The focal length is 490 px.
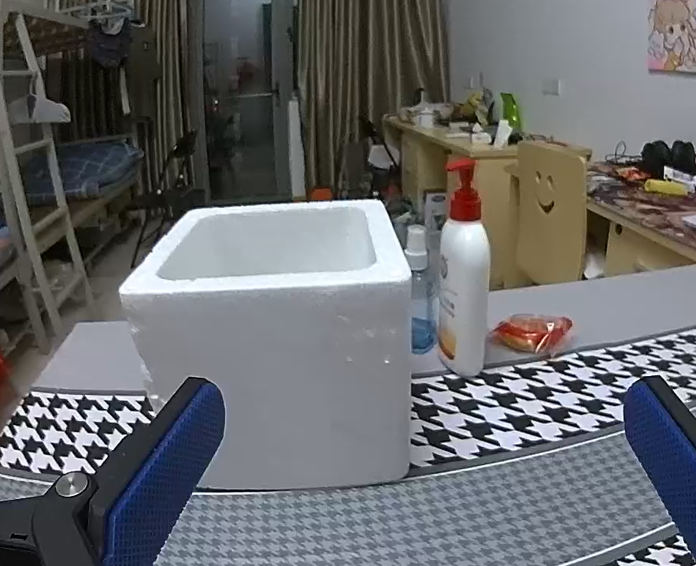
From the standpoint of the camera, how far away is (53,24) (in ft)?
6.39

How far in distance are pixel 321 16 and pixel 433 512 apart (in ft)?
12.45

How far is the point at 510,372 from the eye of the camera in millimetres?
444

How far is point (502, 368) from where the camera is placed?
45.1 centimetres

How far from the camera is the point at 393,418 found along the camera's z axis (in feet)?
0.99

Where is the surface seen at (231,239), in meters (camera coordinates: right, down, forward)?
(-0.102, -0.036, 0.414)

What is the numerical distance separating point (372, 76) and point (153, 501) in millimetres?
3880

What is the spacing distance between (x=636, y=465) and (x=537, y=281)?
1.17 m

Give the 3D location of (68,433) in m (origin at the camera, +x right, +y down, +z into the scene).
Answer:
(-0.259, 0.140, 0.377)

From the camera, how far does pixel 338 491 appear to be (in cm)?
32.6

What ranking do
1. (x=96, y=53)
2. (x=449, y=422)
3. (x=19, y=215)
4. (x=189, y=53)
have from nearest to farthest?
1. (x=449, y=422)
2. (x=19, y=215)
3. (x=96, y=53)
4. (x=189, y=53)

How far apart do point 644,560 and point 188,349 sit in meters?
0.31

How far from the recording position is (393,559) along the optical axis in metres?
0.27

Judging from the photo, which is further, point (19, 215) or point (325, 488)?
point (19, 215)

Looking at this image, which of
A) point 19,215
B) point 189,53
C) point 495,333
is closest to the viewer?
point 495,333

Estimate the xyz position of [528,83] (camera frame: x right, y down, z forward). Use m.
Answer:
(0.963, -1.082, 2.343)

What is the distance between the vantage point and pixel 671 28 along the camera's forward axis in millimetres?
1223

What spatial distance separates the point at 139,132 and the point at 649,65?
3.47 metres

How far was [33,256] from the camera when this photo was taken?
5.060ft

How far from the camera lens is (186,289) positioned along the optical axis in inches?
10.34

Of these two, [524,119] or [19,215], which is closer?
[19,215]

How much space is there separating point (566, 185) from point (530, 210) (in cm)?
23.8

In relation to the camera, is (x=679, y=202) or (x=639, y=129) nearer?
(x=679, y=202)
